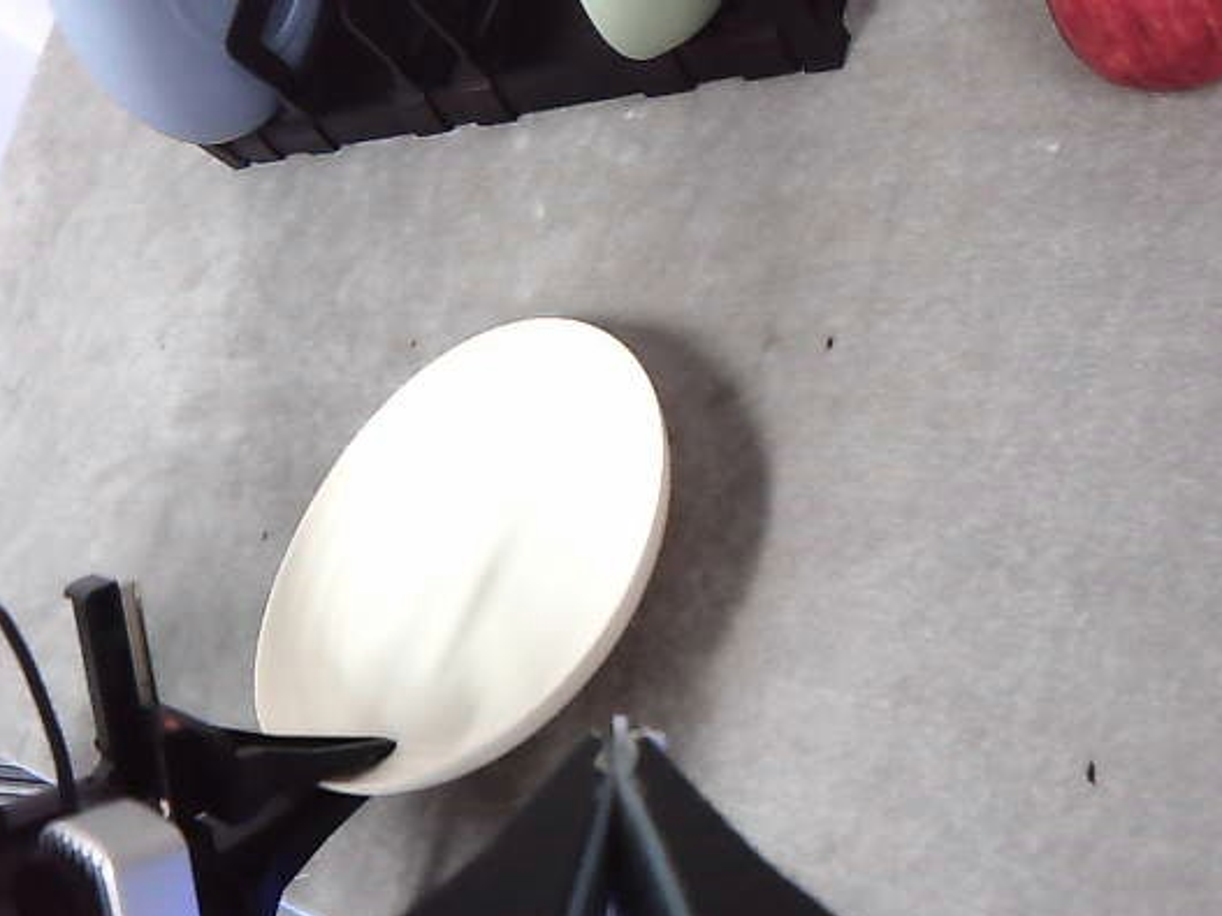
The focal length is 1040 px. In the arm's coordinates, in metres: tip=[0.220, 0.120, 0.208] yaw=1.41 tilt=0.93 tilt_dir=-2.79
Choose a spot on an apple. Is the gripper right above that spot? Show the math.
Apple: at (1148, 45)
Where the gripper would land: (1022, 888)
Error right in the picture ≈ 0.078 m
Error up in the picture ≈ 0.214 m
Picture right, in the arm's axes = (cos(yaw), sin(yaw)) = (cos(1.41), sin(1.41)) = (0.160, 0.987)
Picture up, in the arm's axes = (-sin(yaw), cos(yaw)) = (-0.987, 0.160)
Move = error right * picture right + error up * picture up = 0.078 * (0.160, 0.987) + 0.214 * (-0.987, 0.160) = (-0.199, 0.111) m
Target = tip + move = (0.220, 0.120) + (-0.199, 0.111) = (0.021, 0.231) m
Length of the move = sqrt((-0.199)^2 + 0.111^2) = 0.228 m
Lined up (within 0.02 m)? 0.228 >= 0.02, so no
